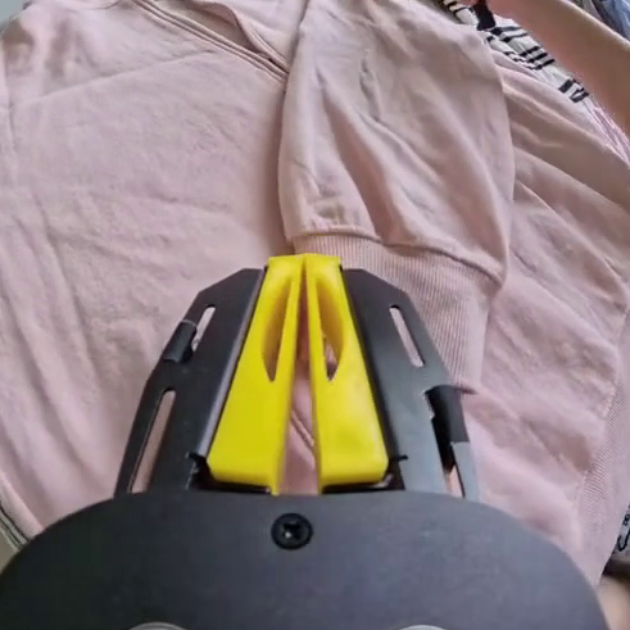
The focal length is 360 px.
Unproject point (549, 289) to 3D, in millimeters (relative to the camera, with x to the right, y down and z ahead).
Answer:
(188, -14, 254)

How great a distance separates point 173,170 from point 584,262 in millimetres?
350

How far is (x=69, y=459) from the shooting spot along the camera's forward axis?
16.7cm

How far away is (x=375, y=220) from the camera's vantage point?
0.24m

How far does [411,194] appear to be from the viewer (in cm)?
25.0

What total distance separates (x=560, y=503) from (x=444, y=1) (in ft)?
2.34

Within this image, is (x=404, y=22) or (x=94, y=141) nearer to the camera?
(x=94, y=141)

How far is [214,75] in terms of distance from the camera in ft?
0.86

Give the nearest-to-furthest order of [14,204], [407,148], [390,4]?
[14,204], [407,148], [390,4]

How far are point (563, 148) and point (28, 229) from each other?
0.51 meters

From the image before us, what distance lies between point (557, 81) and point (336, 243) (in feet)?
1.93

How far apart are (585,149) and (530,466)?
34.7cm

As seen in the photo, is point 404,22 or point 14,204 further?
point 404,22

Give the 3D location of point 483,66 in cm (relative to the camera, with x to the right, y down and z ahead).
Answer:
(21.1, -29.2, 34.0)

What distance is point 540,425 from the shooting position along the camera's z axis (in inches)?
8.58

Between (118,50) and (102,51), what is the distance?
18 millimetres

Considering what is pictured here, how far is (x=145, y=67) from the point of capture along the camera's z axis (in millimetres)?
253

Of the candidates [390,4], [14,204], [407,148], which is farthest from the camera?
[390,4]

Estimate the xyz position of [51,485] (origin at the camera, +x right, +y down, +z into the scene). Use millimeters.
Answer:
(-143, 102, 159)

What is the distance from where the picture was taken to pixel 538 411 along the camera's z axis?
221mm

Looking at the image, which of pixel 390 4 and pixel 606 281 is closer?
pixel 606 281

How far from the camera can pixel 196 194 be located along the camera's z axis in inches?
9.01

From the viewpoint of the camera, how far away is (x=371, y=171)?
9.91 inches
